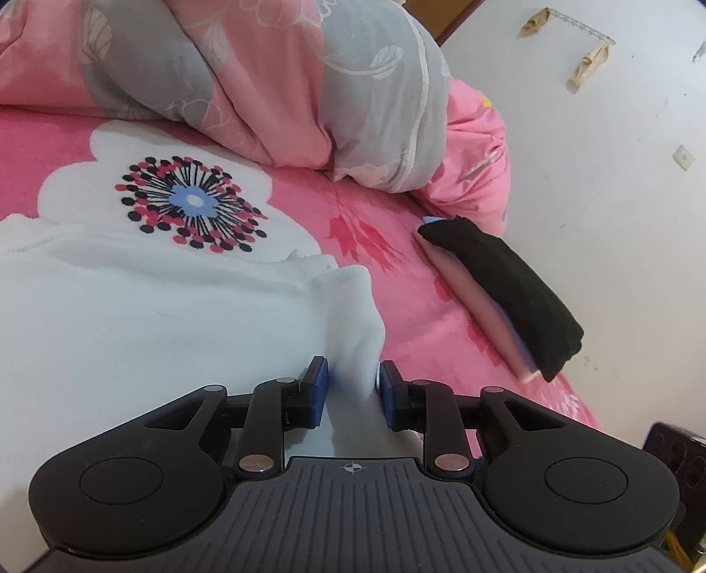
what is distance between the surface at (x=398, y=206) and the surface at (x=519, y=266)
232 mm
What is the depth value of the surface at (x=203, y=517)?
44 mm
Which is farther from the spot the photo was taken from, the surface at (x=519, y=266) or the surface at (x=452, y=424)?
the surface at (x=519, y=266)
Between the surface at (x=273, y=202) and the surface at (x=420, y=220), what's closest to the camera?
the surface at (x=273, y=202)
